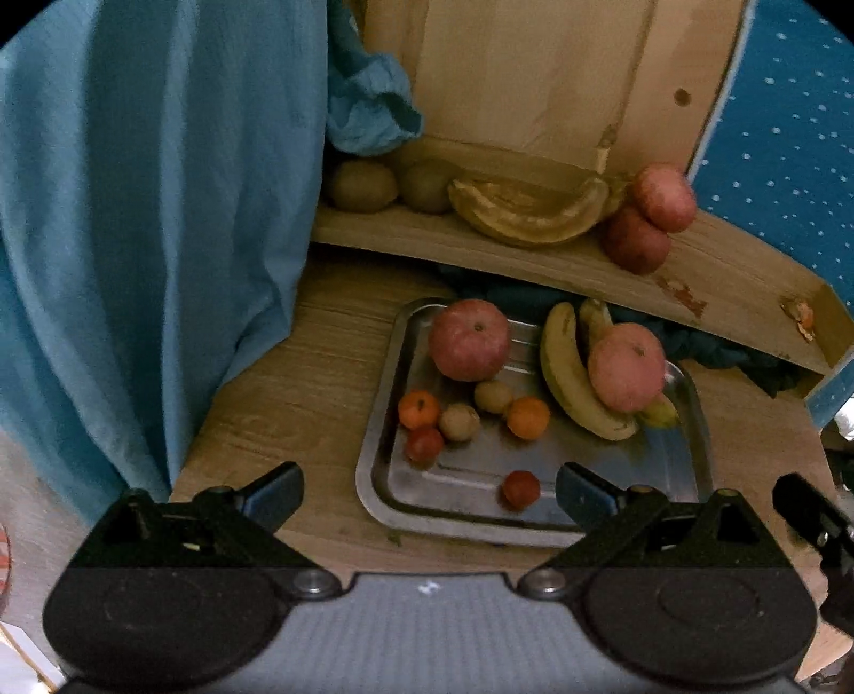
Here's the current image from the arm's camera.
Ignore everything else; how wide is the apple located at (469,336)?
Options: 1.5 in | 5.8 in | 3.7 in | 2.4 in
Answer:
2.4 in
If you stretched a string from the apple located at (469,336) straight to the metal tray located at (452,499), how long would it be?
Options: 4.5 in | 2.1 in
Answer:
4.5 in
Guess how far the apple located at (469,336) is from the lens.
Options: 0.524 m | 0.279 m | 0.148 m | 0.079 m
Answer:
0.279 m
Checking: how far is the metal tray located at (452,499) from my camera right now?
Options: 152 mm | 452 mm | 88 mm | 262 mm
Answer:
262 mm
